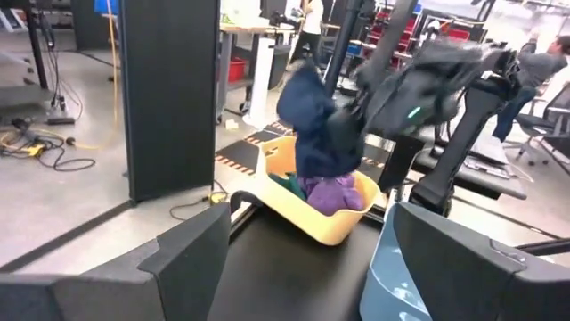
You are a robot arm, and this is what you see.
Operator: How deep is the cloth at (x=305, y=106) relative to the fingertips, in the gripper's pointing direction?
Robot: 16.4 inches
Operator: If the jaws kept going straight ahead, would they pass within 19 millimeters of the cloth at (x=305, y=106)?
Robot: No
